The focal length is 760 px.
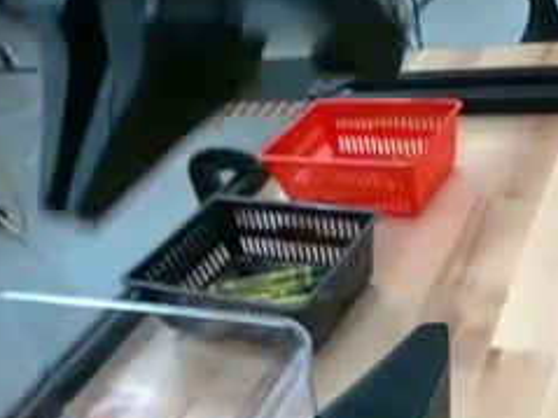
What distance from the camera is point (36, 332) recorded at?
51.3 centimetres

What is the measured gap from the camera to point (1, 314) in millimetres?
497

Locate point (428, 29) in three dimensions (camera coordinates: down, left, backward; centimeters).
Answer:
(-79.6, -66.1, -330.5)

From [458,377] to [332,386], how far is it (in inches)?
3.20

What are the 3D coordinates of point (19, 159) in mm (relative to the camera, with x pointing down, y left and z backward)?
(-195, 1008, -3365)

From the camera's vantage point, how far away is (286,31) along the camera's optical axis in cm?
24.8

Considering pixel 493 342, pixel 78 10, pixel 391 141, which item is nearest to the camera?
pixel 78 10

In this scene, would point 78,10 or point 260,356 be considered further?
point 260,356

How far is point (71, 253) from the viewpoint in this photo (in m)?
2.58

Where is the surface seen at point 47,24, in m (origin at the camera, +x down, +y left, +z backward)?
(-0.064, 0.077, -0.288)

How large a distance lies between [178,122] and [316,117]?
463 millimetres

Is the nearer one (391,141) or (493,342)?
(493,342)

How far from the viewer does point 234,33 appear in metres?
0.26

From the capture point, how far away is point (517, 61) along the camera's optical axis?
0.81 meters

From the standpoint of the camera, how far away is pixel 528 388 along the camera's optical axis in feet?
1.40

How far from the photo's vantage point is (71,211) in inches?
11.05

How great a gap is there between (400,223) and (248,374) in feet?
0.60

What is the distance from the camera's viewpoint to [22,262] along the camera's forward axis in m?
2.61

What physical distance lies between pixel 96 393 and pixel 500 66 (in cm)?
51.1

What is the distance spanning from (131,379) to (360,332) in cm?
16.0

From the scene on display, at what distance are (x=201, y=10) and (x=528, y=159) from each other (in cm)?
45.3

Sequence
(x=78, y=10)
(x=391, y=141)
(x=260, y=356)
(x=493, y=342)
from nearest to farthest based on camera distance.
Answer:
(x=78, y=10)
(x=493, y=342)
(x=260, y=356)
(x=391, y=141)
